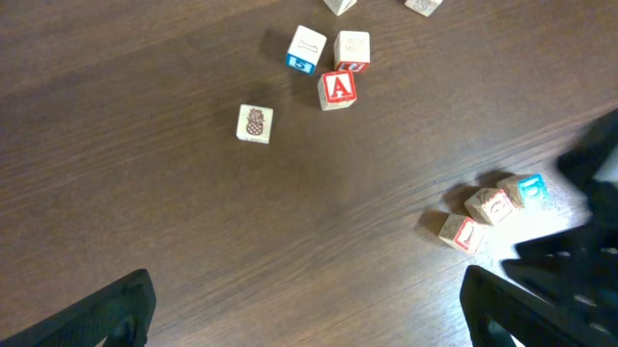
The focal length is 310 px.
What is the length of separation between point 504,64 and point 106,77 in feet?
1.418

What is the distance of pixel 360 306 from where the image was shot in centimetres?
32.9

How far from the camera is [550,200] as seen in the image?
1.196 feet

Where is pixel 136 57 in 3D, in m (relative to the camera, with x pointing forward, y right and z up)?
(0.309, -0.173, 0.116)

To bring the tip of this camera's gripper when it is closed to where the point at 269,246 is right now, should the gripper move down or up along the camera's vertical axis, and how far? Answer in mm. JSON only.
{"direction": "down", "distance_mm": 40}

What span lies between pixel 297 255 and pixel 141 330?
0.239 metres

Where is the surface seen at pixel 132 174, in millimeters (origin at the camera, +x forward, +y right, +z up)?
(304, -173, -1)

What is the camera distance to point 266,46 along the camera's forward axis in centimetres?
32.7

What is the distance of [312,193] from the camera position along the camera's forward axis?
0.326 meters

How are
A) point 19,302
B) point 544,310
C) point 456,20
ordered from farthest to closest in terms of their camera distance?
point 456,20
point 19,302
point 544,310

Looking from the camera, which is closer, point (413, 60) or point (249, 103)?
point (249, 103)

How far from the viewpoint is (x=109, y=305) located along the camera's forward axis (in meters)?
0.075

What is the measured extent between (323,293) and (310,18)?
0.955 ft

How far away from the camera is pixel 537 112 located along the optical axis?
366 mm

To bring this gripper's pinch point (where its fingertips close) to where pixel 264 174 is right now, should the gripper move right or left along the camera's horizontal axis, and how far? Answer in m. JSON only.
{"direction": "left", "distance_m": 0.046}

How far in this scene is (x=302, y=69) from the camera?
1.056 ft

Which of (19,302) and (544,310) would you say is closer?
(544,310)

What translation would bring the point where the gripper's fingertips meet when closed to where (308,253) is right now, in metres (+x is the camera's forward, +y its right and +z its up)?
(0.228, -0.001, -0.048)

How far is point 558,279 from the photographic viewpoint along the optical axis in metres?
0.185

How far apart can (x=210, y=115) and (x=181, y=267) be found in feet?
0.505

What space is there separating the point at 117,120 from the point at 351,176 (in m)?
0.241

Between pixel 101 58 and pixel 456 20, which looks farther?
pixel 456 20

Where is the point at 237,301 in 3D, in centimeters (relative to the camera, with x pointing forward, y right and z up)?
(31.2, -7.3, -12.7)

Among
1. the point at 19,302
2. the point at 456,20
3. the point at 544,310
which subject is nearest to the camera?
the point at 544,310

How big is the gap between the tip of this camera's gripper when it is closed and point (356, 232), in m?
0.243

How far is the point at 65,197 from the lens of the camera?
295 millimetres

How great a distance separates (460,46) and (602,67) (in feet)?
0.618
